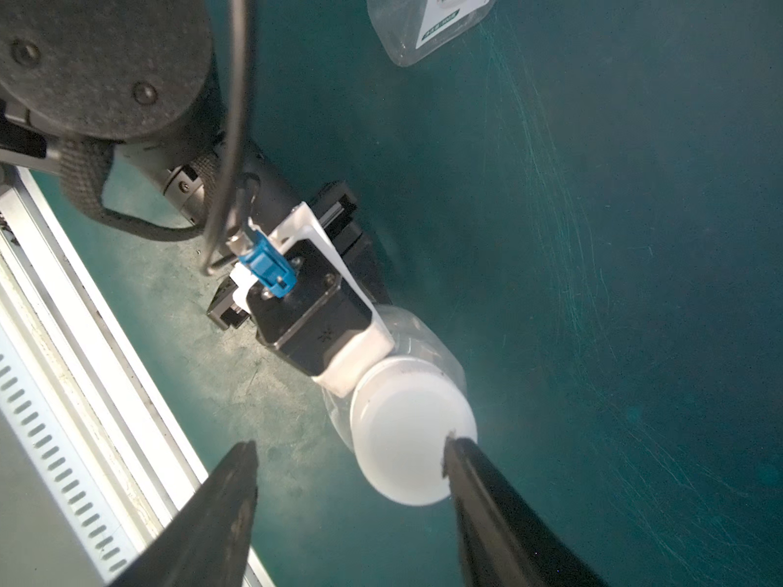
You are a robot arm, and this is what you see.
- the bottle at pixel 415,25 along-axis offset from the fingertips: 20.7 centimeters
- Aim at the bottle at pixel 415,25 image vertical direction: up
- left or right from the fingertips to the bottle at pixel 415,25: right
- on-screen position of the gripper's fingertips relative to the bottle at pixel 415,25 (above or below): below
